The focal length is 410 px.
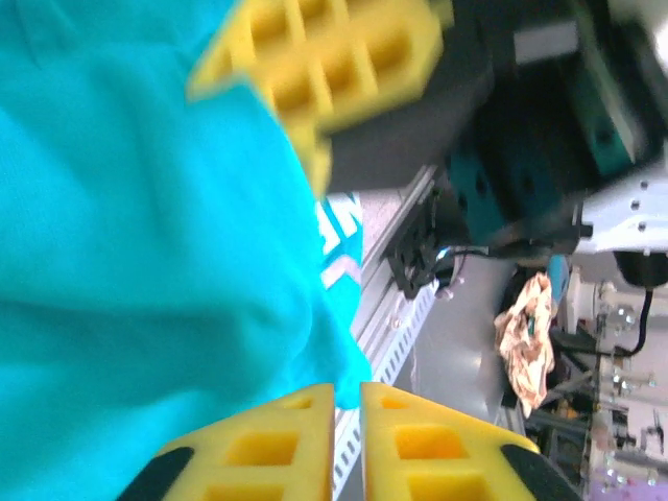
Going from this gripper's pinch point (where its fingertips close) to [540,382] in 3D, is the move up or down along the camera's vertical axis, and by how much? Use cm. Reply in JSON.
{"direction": "down", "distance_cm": 20.4}

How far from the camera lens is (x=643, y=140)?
8.9 cm

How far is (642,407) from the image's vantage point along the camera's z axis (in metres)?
2.830

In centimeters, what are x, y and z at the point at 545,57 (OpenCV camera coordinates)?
(4.5, -4.2, 8.8)

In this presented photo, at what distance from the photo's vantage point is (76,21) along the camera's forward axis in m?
0.152

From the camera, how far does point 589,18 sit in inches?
3.65

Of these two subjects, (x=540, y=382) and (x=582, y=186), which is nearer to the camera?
(x=582, y=186)

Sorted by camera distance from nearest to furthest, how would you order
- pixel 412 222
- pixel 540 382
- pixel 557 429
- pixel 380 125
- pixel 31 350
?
pixel 380 125
pixel 31 350
pixel 412 222
pixel 540 382
pixel 557 429

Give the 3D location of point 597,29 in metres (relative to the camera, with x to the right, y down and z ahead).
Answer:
(0.059, -0.051, 0.093)

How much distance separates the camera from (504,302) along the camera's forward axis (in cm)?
72.2

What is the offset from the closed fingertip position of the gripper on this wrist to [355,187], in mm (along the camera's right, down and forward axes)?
(3, -53, 22)

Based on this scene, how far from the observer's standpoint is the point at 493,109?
116 mm

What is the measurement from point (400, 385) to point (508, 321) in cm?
33.4

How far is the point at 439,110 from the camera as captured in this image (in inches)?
3.46

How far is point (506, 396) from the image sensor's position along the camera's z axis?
751mm

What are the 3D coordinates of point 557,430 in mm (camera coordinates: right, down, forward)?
(1529, 1255, 2834)

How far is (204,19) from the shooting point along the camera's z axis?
0.197 m

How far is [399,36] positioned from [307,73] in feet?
0.072

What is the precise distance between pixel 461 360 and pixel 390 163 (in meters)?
0.513

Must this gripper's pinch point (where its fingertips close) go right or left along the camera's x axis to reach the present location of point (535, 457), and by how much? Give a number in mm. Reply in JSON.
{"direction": "right", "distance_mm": 28}

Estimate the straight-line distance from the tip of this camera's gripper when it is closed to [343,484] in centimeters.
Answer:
29.6

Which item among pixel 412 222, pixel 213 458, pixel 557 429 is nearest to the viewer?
pixel 213 458

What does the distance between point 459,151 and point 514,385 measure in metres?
0.710

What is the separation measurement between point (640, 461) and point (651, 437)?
0.720 ft

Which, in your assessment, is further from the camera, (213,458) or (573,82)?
(573,82)

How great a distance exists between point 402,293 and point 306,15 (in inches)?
13.20
